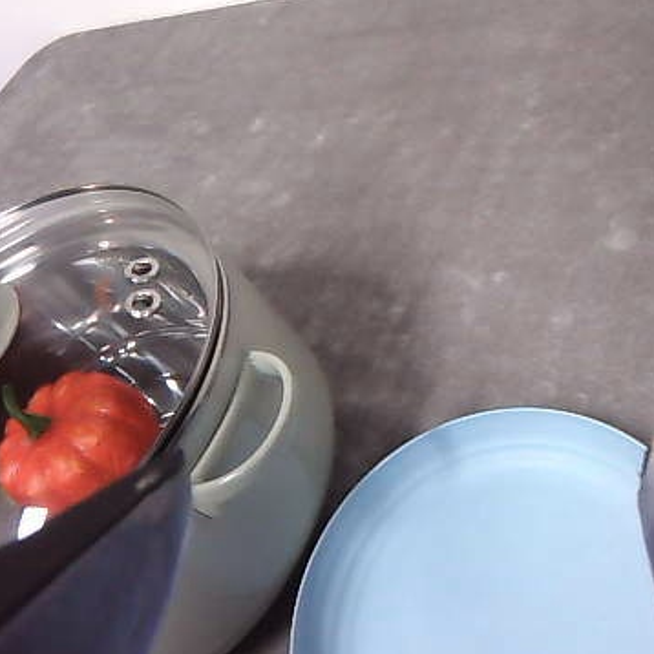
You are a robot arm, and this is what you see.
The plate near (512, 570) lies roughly 0.279 meters from the fingertips.
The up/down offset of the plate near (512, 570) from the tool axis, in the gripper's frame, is 0.184 meters down.
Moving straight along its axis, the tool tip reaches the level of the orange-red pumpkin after 0.242 meters.
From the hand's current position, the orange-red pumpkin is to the left.
